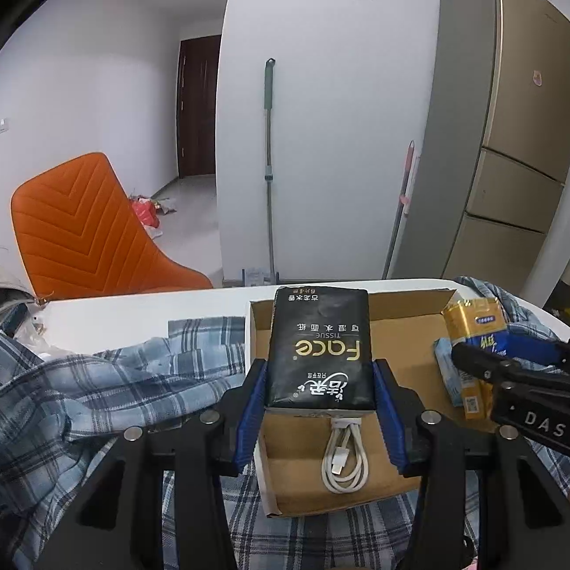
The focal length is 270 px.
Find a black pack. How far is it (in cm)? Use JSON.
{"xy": [319, 351], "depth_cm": 11.6}
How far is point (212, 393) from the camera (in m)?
0.202
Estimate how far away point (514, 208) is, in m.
0.785
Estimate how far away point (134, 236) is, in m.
0.650
